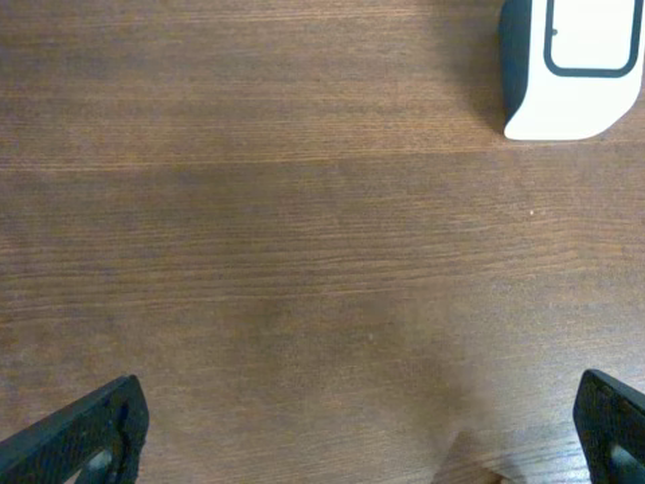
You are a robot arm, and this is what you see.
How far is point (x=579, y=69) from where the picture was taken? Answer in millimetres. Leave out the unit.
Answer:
292
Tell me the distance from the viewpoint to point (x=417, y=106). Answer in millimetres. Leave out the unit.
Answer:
355
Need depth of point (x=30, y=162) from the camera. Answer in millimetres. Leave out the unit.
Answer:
338
